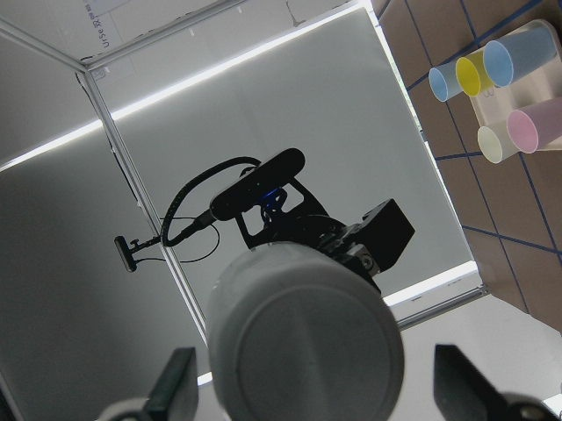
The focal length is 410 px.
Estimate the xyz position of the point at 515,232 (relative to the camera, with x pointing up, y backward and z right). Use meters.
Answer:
(-0.056, -1.015, 0.578)

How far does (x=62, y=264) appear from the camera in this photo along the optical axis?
2.200 metres

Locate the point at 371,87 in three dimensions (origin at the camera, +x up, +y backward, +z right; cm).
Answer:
(65.2, -215.6, 47.0)

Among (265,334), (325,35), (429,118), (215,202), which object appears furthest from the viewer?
(325,35)

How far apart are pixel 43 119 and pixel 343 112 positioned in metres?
1.569

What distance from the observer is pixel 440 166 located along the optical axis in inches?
50.92

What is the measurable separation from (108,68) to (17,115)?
43.52 inches

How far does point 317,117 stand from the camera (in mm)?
2168

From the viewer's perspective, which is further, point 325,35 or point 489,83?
point 325,35

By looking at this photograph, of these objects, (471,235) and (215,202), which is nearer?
(215,202)

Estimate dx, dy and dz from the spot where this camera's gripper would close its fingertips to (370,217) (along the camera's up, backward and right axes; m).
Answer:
(0.053, -0.096, 0.043)

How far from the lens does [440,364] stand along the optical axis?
141mm

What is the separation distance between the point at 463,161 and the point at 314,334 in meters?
1.101

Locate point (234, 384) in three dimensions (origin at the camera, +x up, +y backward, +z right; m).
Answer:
(-0.062, -0.144, -0.017)

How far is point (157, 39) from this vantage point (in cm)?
133.6

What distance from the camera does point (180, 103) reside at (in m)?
2.141

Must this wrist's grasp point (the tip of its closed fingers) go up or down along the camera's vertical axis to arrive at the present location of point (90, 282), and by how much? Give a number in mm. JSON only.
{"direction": "down", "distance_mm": 334}

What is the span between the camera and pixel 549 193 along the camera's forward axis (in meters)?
0.811

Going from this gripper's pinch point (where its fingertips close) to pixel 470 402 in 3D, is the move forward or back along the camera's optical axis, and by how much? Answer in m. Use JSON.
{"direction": "back", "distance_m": 0.043}

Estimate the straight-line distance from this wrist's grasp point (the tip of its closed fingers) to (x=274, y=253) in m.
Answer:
0.061

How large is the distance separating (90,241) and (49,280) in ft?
1.030

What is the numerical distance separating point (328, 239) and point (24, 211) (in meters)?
2.358

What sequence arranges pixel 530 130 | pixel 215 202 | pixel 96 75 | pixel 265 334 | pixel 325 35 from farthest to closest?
pixel 325 35
pixel 96 75
pixel 530 130
pixel 215 202
pixel 265 334

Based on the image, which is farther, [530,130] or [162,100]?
[162,100]

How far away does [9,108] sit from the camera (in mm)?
2112

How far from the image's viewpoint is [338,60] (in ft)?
7.011

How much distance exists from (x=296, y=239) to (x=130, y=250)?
1.122 meters
